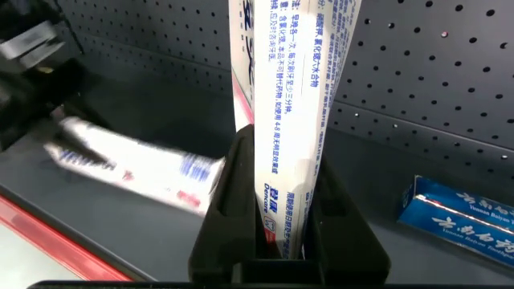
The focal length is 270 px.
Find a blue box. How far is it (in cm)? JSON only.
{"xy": [461, 213], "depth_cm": 27.1}
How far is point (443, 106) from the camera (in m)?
0.33
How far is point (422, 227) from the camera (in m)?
0.30
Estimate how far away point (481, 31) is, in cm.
26.8
